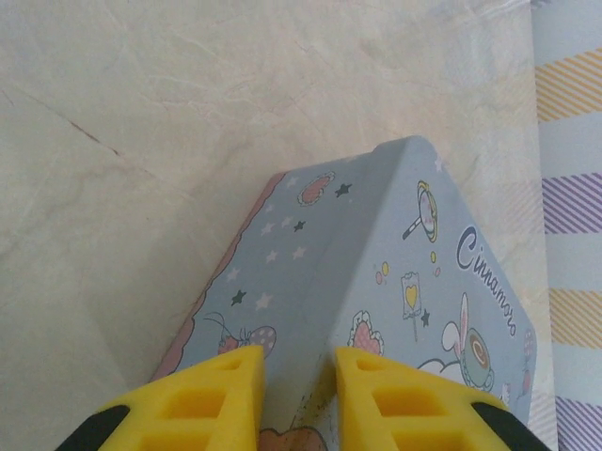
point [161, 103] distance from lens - 0.14 m
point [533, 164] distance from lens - 0.51 m
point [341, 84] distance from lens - 0.22 m
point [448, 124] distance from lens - 0.32 m
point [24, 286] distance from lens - 0.11 m
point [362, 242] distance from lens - 0.11 m
